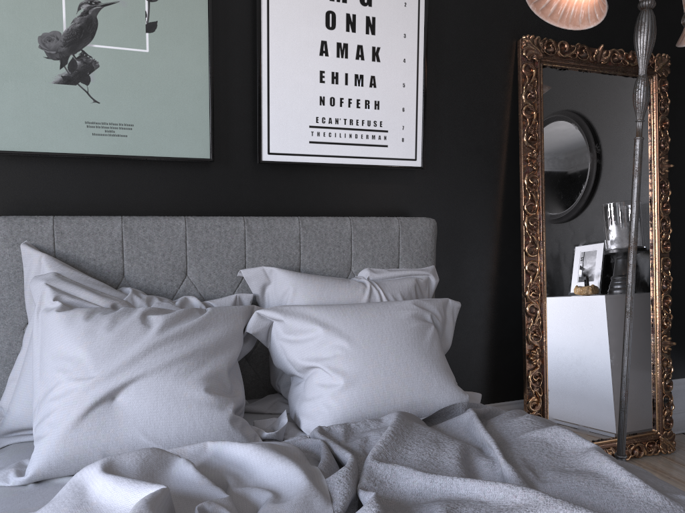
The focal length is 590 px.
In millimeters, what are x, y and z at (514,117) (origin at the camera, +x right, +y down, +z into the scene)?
(865, -760, 2980)

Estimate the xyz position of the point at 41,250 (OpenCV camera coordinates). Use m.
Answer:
(-1.07, -0.06, 2.11)

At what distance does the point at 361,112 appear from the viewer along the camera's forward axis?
262 centimetres

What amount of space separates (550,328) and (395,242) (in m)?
1.00

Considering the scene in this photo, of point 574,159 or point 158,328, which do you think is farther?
point 574,159

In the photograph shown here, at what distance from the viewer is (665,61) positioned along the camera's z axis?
323cm

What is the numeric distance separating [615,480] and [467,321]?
5.29 feet

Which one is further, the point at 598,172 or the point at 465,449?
the point at 598,172

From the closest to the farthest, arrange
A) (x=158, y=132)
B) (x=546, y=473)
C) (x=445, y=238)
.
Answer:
(x=546, y=473)
(x=158, y=132)
(x=445, y=238)

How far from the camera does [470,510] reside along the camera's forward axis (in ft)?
4.04

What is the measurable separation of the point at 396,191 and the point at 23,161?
61.0 inches

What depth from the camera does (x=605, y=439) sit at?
10.3ft

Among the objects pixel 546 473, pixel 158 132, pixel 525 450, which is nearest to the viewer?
pixel 546 473

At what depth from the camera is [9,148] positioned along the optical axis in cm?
214

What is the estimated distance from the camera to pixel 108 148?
2.26 m

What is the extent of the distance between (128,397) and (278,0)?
1.69 m

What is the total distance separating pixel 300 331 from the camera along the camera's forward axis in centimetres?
204

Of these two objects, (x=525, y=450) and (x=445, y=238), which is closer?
(x=525, y=450)

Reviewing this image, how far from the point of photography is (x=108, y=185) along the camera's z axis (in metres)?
2.32

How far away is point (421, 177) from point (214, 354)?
1411 mm

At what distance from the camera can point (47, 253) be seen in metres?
2.11

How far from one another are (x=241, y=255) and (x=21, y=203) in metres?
0.83

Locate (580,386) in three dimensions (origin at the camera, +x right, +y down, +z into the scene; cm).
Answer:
(124, 61, 308)
